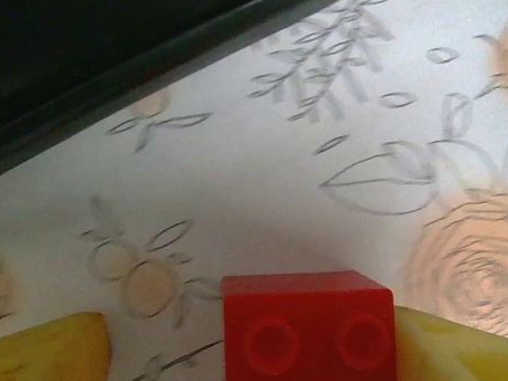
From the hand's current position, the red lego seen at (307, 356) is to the right.
